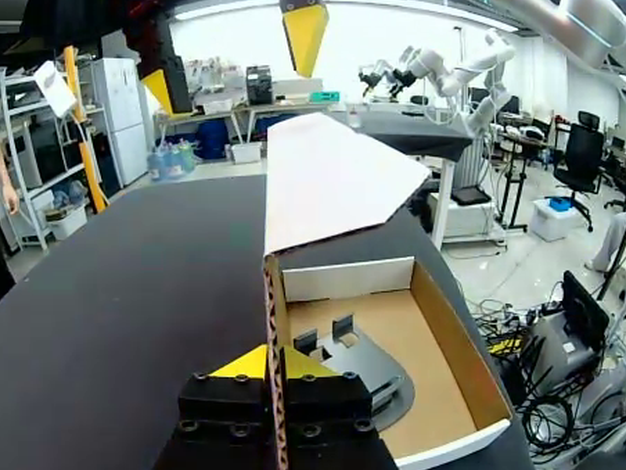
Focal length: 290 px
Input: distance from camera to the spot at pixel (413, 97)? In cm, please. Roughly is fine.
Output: Depth: 380 cm.
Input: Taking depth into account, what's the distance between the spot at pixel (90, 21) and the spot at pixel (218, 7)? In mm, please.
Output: Approximately 4142 mm.
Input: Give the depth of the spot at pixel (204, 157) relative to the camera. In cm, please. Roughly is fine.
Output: It's 424 cm away.
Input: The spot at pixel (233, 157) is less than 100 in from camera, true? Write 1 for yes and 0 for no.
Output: 0
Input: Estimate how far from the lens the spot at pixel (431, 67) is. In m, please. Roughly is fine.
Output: It's roughly 1.18 m from the lens.
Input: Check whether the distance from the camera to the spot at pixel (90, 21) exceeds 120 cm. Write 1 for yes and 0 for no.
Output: 0
